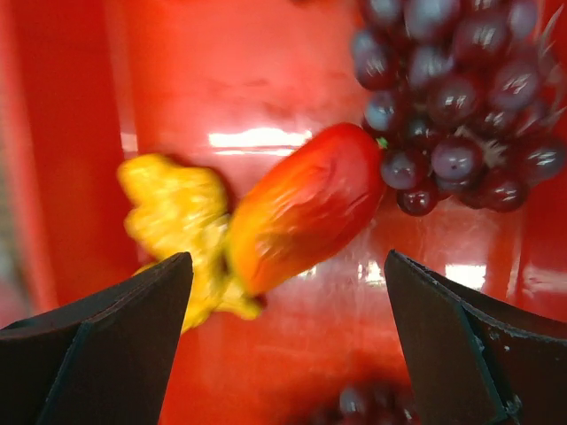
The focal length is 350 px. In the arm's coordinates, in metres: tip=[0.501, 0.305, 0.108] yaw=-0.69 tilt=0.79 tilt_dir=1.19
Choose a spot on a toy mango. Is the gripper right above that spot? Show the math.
Toy mango: pixel (306, 208)
Spot straight below the gripper: (305, 245)
Offset right in the image: about 0.002 m
Offset up in the image: about 0.020 m
Image right, in the arm's axes = (cos(yaw), sin(yaw)) = (cos(-0.69), sin(-0.69)) = (0.771, -0.637)
Image up, in the arm's axes = (-sin(yaw), cos(yaw)) = (0.637, 0.771)
Move = offset right * image right + offset up * image up = 0.002 * (0.771, -0.637) + 0.020 * (0.637, 0.771) = (0.014, 0.014) m
New position = tip + move = (0.501, 0.305) + (0.014, 0.014) = (0.515, 0.319) m
Length of the move = sqrt(0.014^2 + 0.014^2) = 0.01980 m
Lined up (within 0.02 m)? 0.01980 < 0.02, so yes
